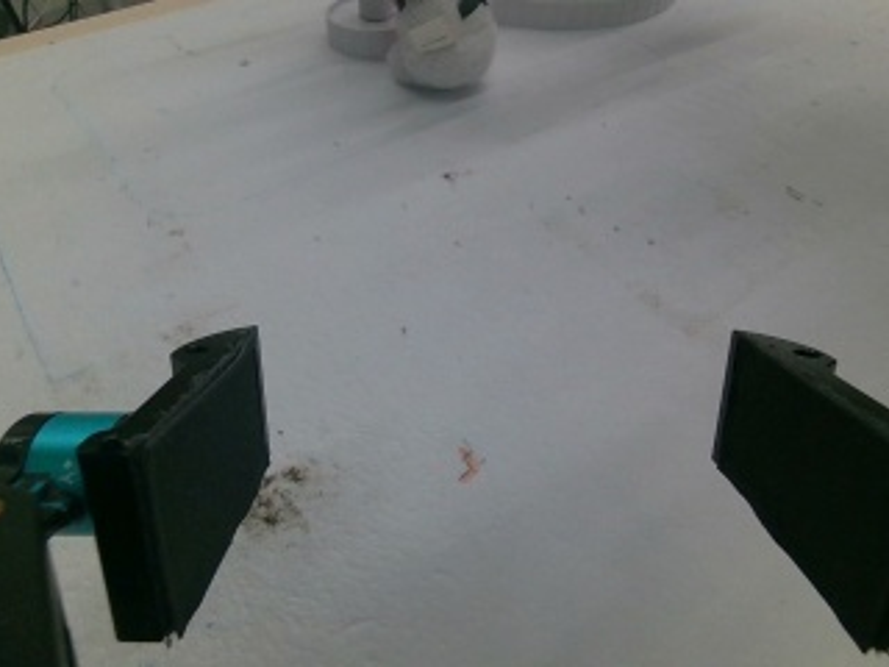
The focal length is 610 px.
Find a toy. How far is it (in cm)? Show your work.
Pixel: (443, 43)
Endpoints: (393, 45), (495, 45)
Span in the image = 495 - 393 = 102 px
True span ≈ 5.3 cm
Distance from the camera = focal length × true span / span in the image = 610 × 5.3 / 102 = 31.7 cm
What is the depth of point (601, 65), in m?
0.345
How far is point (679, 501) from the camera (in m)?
0.166
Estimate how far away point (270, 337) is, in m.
0.206
